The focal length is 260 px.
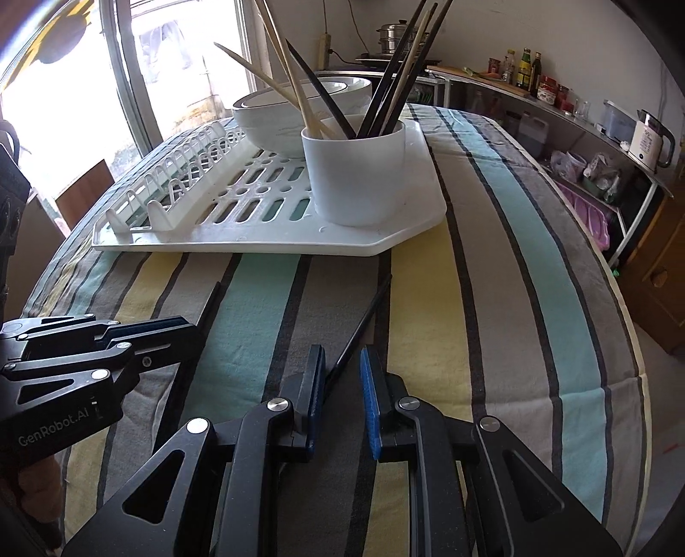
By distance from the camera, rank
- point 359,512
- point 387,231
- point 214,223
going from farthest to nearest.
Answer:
point 214,223
point 387,231
point 359,512

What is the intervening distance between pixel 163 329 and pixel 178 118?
11.025ft

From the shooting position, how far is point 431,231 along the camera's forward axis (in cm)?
18.5

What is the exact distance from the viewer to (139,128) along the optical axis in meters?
0.74

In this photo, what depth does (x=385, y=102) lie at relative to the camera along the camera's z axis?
0.15 meters

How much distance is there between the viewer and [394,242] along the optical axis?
156 mm

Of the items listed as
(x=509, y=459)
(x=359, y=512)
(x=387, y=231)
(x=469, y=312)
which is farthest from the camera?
(x=387, y=231)

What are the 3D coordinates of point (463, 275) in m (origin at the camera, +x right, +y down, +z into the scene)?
(0.080, -0.008, 0.159)

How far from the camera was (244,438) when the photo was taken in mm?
61

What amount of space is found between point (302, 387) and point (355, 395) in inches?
1.58

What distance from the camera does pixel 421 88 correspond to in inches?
36.93

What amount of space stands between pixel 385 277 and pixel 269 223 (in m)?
0.10

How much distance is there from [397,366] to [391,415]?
0.173 feet

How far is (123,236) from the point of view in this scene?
204 mm

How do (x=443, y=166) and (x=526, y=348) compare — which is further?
(x=443, y=166)

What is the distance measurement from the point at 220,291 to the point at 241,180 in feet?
0.47

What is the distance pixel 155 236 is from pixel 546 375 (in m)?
0.32

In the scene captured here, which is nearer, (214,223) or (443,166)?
(214,223)

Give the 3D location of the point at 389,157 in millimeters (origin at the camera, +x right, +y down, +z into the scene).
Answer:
(29, -77, 140)

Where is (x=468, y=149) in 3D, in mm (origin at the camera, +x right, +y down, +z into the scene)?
(167, -180, 281)

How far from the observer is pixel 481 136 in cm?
31.6

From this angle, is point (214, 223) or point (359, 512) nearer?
point (359, 512)

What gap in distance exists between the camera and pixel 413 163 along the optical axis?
0.22 meters
